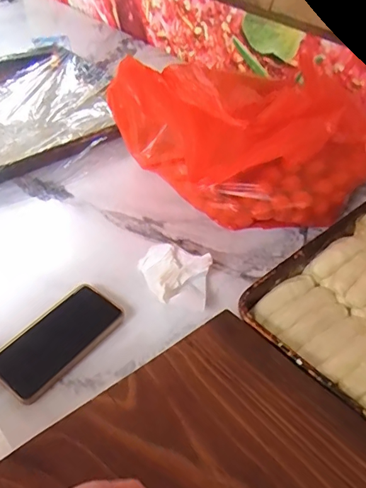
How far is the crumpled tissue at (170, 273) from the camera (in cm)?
61.3
